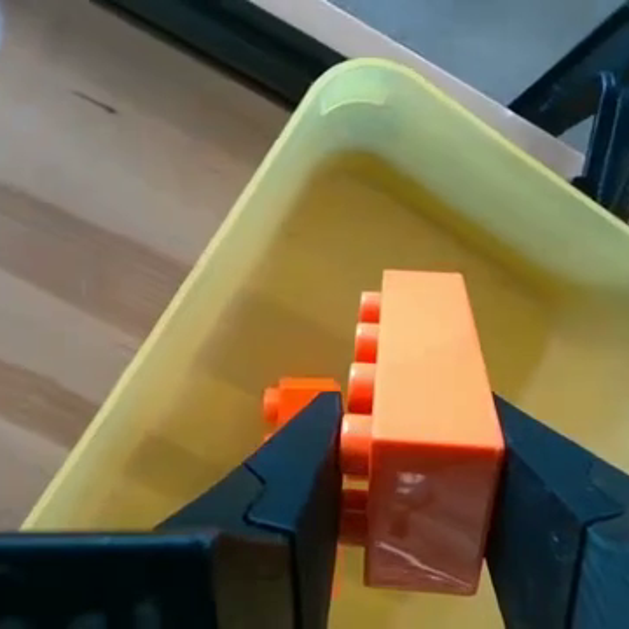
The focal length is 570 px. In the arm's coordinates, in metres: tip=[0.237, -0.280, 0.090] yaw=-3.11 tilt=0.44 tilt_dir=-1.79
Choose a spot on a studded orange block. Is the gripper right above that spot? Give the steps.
Studded orange block: pixel (423, 420)
Where the gripper would land: (406, 413)
Error right in the picture ≈ -0.003 m
Error up in the picture ≈ 0.002 m
Picture right, in the arm's axes = (cos(yaw), sin(yaw)) = (cos(-3.11), sin(-3.11)) = (-1.000, -0.032)
Picture up, in the arm's axes = (-sin(yaw), cos(yaw)) = (0.032, -1.000)
Move = error right × picture right + error up × picture up = -0.003 × (-1.000, -0.032) + 0.002 × (0.032, -1.000) = (0.003, -0.002) m
Target = tip + move = (0.237, -0.280) + (0.003, -0.002) = (0.240, -0.282) m
Length of the move = √(0.003² + (-0.002)²) = 0.004 m
Lined up (within 0.02 m)? 0.004 < 0.02, so yes
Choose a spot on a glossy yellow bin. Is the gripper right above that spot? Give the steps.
Glossy yellow bin: pixel (603, 282)
Where the gripper would land: (406, 413)
Error right in the picture ≈ 0.079 m
Error up in the picture ≈ 0.035 m
Picture right, in the arm's axes = (cos(yaw), sin(yaw)) = (cos(-3.11), sin(-3.11)) = (-1.000, -0.032)
Picture up, in the arm's axes = (-sin(yaw), cos(yaw)) = (0.032, -1.000)
Move = error right × picture right + error up × picture up = 0.079 × (-1.000, -0.032) + 0.035 × (0.032, -1.000) = (-0.078, -0.038) m
Target = tip + move = (0.237, -0.280) + (-0.078, -0.038) = (0.159, -0.318) m
Length of the move = √((-0.078)² + (-0.038)²) = 0.087 m
Lined up (within 0.02 m)? 0.087 ≥ 0.02, so no
